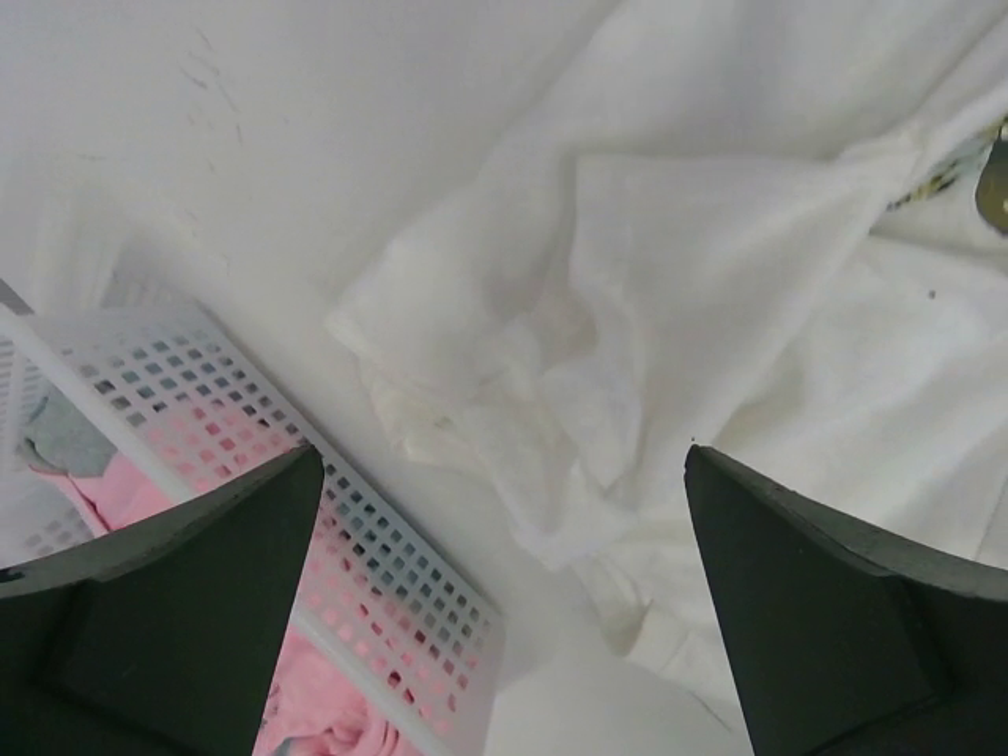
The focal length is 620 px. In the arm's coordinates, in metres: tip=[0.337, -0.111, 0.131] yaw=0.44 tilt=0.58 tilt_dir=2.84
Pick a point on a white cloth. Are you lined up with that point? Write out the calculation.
White cloth: at (655, 276)
Spot straight below the gripper: (630, 306)
Error right in the picture ≈ 0.009 m
Error up in the picture ≈ 0.015 m
Picture right, in the arm's axes = (cos(yaw), sin(yaw)) = (cos(0.44), sin(0.44)) = (0.905, 0.426)
Picture up, in the arm's axes = (-sin(yaw), cos(yaw)) = (-0.426, 0.905)
Move = error right × picture right + error up × picture up = 0.009 × (0.905, 0.426) + 0.015 × (-0.426, 0.905) = (0.002, 0.017) m
New position = tip + move = (0.337, -0.111) + (0.002, 0.017) = (0.339, -0.094) m
Length of the move = √(0.002² + 0.017²) = 0.017 m
Lined up (within 0.02 m)? 0.017 < 0.02, so yes
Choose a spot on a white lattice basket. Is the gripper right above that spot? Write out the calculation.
White lattice basket: at (151, 374)
Spot straight below the gripper: (630, 306)
Error right in the picture ≈ -0.221 m
Error up in the picture ≈ -0.053 m
Picture right, in the arm's axes = (cos(yaw), sin(yaw)) = (cos(0.44), sin(0.44)) = (0.905, 0.426)
Picture up, in the arm's axes = (-sin(yaw), cos(yaw)) = (-0.426, 0.905)
Move = error right × picture right + error up × picture up = -0.221 × (0.905, 0.426) + (-0.053) × (-0.426, 0.905) = (-0.177, -0.142) m
New position = tip + move = (0.337, -0.111) + (-0.177, -0.142) = (0.160, -0.253) m
Length of the move = √((-0.177)² + (-0.142)²) = 0.227 m
Lined up (within 0.02 m)? 0.227 ≥ 0.02, so no
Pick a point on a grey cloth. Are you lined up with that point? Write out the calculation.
Grey cloth: at (60, 441)
Spot straight below the gripper: (630, 306)
Error right in the picture ≈ -0.306 m
Error up in the picture ≈ -0.111 m
Picture right, in the arm's axes = (cos(yaw), sin(yaw)) = (cos(0.44), sin(0.44)) = (0.905, 0.426)
Picture up, in the arm's axes = (-sin(yaw), cos(yaw)) = (-0.426, 0.905)
Move = error right × picture right + error up × picture up = -0.306 × (0.905, 0.426) + (-0.111) × (-0.426, 0.905) = (-0.230, -0.231) m
New position = tip + move = (0.337, -0.111) + (-0.230, -0.231) = (0.107, -0.342) m
Length of the move = √((-0.230)² + (-0.231)²) = 0.326 m
Lined up (within 0.02 m)? 0.326 ≥ 0.02, so no
